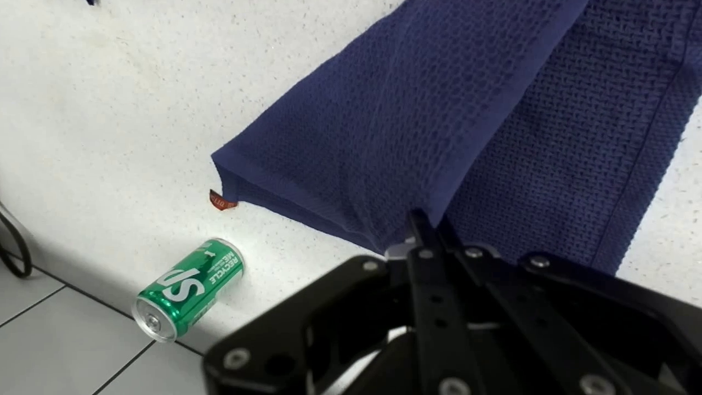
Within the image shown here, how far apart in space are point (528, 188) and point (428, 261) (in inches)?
7.43

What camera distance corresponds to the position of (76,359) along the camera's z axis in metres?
0.544

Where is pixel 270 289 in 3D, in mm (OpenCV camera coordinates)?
(-95, 109, 450)

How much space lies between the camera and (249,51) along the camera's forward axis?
331mm

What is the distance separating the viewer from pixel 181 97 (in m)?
0.383

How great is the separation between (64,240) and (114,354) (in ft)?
0.610

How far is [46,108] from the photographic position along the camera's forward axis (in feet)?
1.569

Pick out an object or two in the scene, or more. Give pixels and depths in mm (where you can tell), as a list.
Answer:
- counter (110, 142): 456 mm
- navy towel (406, 114)
- green can (191, 290): 384 mm

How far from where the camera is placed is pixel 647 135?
23.8 cm

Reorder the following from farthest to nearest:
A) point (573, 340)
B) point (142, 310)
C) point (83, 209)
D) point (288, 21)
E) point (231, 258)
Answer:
point (83, 209), point (231, 258), point (142, 310), point (288, 21), point (573, 340)

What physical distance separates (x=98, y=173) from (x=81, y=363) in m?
0.265

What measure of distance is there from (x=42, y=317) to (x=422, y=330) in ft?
2.349

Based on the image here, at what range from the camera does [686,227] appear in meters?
0.255

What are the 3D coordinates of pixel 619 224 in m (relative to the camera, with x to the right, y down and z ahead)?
(0.175, 0.021, 0.266)

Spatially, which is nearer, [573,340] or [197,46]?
[573,340]

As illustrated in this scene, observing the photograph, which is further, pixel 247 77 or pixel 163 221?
pixel 163 221

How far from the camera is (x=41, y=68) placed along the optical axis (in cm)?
45.0

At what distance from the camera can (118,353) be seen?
22.01 inches
